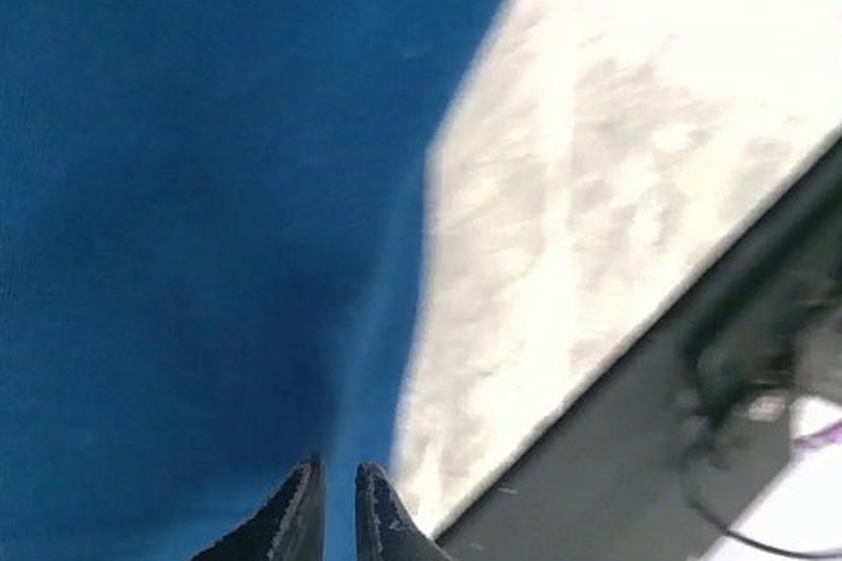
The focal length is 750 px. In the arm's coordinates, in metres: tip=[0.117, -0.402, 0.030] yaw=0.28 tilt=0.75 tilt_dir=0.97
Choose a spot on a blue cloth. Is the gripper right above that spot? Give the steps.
Blue cloth: pixel (94, 176)
Going straight down, the gripper lands at: (289, 439)
Error right in the image ≈ -0.035 m
Error up in the image ≈ 0.059 m
Image right, in the arm's axes = (cos(yaw), sin(yaw)) = (cos(0.28), sin(0.28)) = (0.961, 0.276)
Image up, in the arm's axes = (-sin(yaw), cos(yaw)) = (-0.276, 0.961)
Move = error right × image right + error up × image up = -0.035 × (0.961, 0.276) + 0.059 × (-0.276, 0.961) = (-0.050, 0.047) m
New position = tip + move = (0.117, -0.402) + (-0.050, 0.047) = (0.067, -0.355) m
Length of the move = √((-0.050)² + 0.047²) = 0.069 m
Lined up (within 0.02 m)? 0.069 ≥ 0.02, so no
